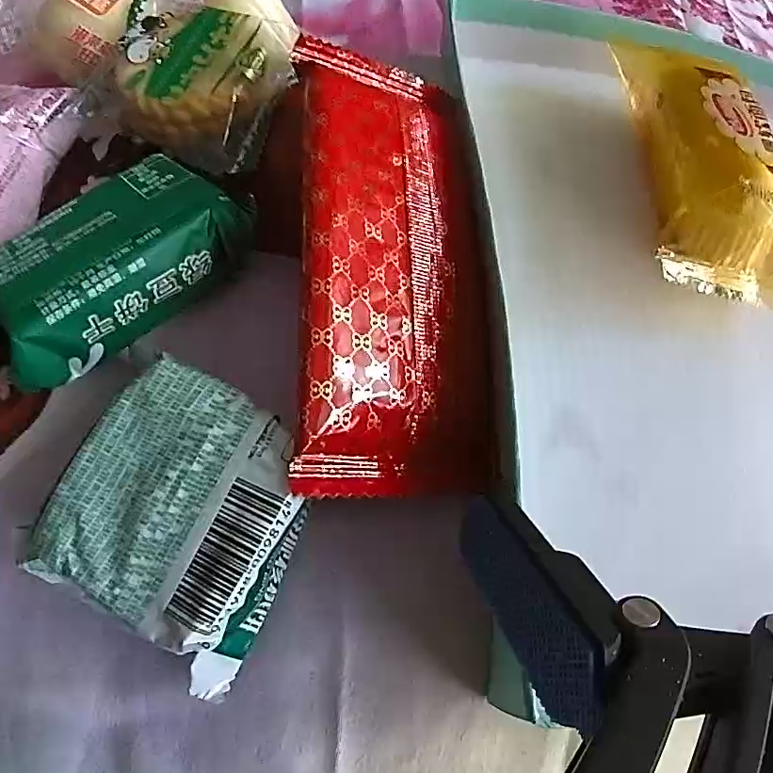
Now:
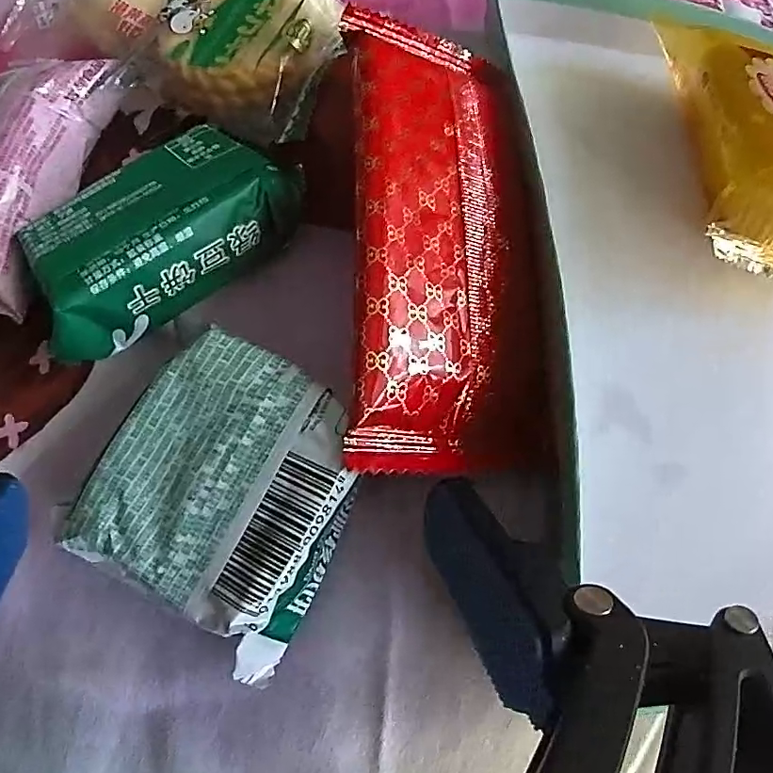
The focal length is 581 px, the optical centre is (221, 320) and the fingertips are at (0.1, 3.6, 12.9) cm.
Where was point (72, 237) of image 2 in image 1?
[30, 267]
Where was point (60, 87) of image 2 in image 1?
[20, 115]
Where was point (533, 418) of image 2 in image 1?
[484, 441]
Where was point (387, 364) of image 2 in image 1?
[331, 393]
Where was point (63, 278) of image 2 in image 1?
[20, 308]
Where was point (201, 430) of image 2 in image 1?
[153, 457]
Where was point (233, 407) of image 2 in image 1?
[183, 434]
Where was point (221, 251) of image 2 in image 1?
[174, 281]
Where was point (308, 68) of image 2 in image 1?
[261, 97]
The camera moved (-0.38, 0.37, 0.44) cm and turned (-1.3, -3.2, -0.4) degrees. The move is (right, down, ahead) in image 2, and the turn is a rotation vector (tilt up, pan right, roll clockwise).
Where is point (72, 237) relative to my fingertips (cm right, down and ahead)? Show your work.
In image 1: (30, 267)
Lens distortion: small
Without the rotation = (30, 267) rotated by (1.3, 3.2, 0.4) degrees = (65, 253)
Disparity in y = 253 − 237 = 16 px
Pixels from centre = 253 − 320 = -67 px
Depth = (focal length × move down − pixels from centre × move ahead) / disparity = (581 × 0.37 − (-67) × 0.44) / 16 = (214.97 − (-29.48)) / 16 = 244.45 / 16 = 15.3 cm
Right of the camera = (x − centre x) × depth / focal length = (72 − 221) × 15.3 / 581 = -3.9 cm
Down from the camera = (y − centre y) × depth / focal length = (237 − 320) × 15.3 / 581 = -2.2 cm
From the fingertips = (right, down, depth) − fingertips = (-3.9, -2.2, 15.3) − (0.1, 3.6, 12.9) = (-4.0, -5.8, 2.4) cm
Between the fingers? no
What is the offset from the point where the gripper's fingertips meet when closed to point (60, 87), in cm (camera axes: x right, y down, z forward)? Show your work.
In image 1: (20, 115)
Lens distortion: too large to triangulate
Depth ≈ 17.1 cm
Right of the camera ≈ -5.2 cm
Down from the camera ≈ -7.5 cm
From the fingertips = (right, down, depth) − fingertips = (-5.2, -7.5, 17.1) − (0.1, 3.6, 12.9) = (-5.3, -11.1, 4.2) cm
Between the fingers? no
